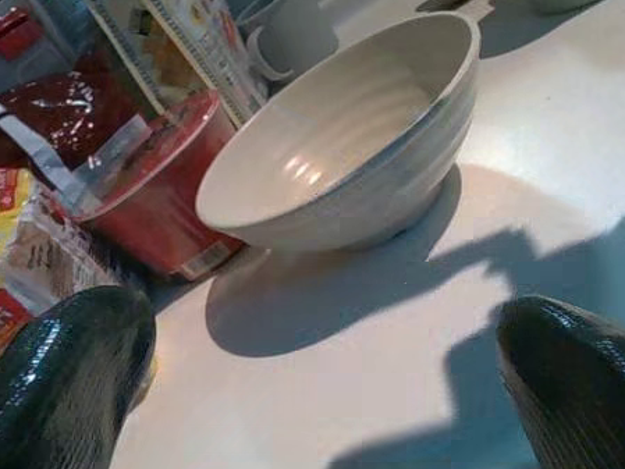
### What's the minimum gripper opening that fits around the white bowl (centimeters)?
~12.8cm

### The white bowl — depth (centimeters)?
~33.6cm

